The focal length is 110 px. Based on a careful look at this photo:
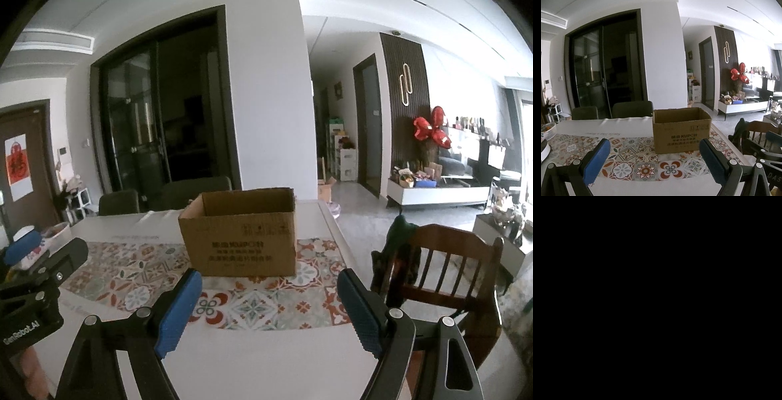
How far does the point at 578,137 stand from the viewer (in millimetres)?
521

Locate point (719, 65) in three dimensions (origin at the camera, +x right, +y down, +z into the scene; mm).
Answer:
(1407, -798, 2253)

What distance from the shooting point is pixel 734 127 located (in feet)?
5.95

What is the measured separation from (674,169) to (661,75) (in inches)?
52.30

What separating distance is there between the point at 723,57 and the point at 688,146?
2.57 meters

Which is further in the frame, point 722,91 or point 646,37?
point 722,91

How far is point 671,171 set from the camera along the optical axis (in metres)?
0.31

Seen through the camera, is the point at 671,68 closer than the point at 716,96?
Yes

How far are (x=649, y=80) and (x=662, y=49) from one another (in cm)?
48.4

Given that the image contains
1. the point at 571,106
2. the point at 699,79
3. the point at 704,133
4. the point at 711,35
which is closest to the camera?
the point at 704,133

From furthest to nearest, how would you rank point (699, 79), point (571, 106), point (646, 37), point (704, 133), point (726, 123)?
point (699, 79), point (726, 123), point (571, 106), point (646, 37), point (704, 133)

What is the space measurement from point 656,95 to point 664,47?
72.2 centimetres

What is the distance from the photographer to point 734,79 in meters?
2.21

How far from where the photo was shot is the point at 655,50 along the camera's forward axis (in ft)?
4.70

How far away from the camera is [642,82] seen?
4.970 feet

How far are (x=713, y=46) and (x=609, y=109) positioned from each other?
9.123 feet

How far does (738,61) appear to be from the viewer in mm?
2214

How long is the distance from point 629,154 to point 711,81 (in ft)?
10.22

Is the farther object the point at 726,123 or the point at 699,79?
the point at 699,79

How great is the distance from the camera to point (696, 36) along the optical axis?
120.06 inches

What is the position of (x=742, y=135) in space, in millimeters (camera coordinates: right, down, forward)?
(469, 198, 466)

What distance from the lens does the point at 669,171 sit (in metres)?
0.31

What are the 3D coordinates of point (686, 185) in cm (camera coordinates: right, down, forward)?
(8.4, 26.5, 24.5)
